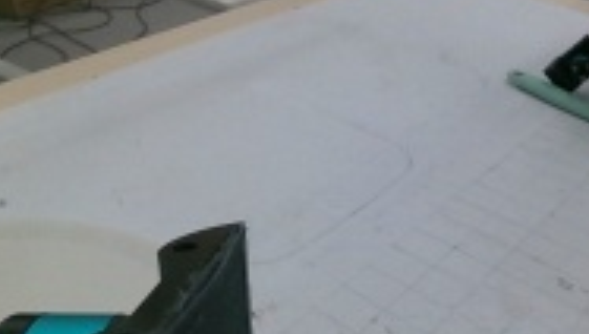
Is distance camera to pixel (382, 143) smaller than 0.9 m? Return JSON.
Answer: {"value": true}
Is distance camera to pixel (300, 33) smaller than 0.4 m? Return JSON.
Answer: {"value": false}
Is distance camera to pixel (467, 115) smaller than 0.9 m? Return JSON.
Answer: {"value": true}
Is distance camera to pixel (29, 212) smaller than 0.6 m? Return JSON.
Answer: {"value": true}
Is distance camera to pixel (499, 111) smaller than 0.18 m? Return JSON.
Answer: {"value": false}
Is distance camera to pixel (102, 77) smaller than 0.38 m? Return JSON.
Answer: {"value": false}
